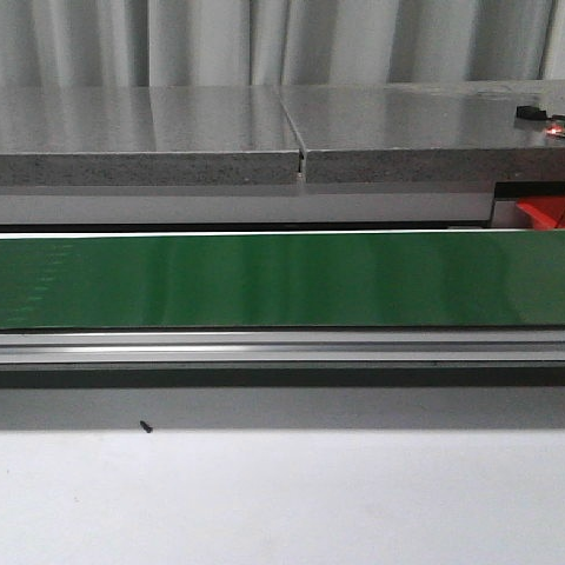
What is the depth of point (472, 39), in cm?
121.2
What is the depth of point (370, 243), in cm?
44.8
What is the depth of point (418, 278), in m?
0.39
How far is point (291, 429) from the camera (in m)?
0.36
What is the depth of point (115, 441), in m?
0.35
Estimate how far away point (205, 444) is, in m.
0.35
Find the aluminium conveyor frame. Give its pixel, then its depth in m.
(392, 346), 0.345 m
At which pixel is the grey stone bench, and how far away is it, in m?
(405, 153), 0.634 m
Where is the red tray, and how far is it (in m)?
(544, 208), 0.661 m
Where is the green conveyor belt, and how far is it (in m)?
(511, 278), 0.388 m
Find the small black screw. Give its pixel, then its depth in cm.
(148, 429), 36.1 cm
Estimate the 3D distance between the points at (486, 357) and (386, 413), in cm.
7.0
